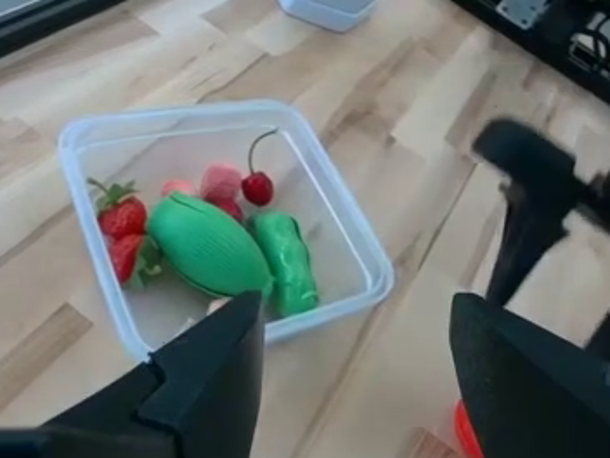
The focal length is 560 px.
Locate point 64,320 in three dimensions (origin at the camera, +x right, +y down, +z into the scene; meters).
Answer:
(-0.147, 0.056, 0.344)

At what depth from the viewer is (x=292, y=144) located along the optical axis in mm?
495

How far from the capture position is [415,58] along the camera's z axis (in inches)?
25.31

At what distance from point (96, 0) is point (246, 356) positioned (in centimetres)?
50.8

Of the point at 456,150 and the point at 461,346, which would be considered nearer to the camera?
the point at 461,346

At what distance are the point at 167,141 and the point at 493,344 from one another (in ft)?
1.311

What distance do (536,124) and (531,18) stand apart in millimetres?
189

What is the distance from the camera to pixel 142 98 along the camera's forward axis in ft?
1.535

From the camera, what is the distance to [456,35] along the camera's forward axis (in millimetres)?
708

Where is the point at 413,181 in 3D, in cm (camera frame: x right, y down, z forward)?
(10.1, -4.5, 52.2)

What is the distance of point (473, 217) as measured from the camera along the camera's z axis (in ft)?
1.713

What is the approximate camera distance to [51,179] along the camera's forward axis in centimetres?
39.6

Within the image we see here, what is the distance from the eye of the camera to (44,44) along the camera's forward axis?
1.526 ft

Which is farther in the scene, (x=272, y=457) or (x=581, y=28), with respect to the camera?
(x=581, y=28)

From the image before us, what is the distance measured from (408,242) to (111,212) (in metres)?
0.241

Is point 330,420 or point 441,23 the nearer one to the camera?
point 330,420

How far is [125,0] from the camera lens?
1.735ft

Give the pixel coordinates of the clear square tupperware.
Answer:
(217,221)
